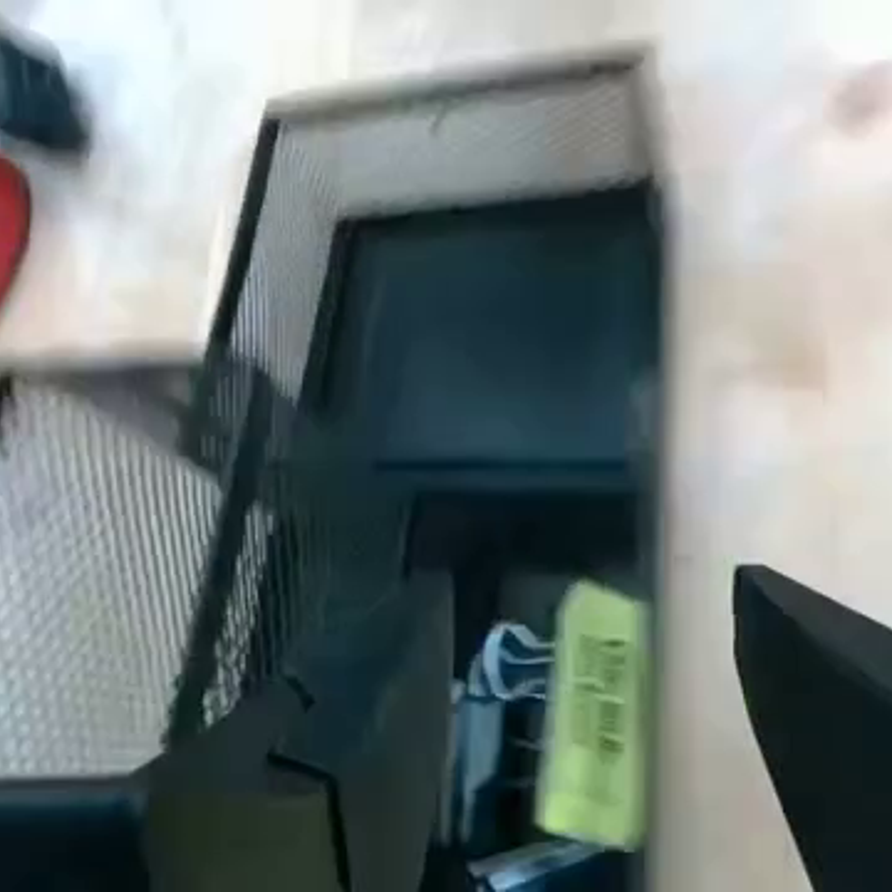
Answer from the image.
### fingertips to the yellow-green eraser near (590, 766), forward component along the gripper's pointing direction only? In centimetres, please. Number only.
3

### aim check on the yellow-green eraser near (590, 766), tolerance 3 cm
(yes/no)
No

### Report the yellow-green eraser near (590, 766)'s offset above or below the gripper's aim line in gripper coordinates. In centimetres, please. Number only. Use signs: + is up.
-5

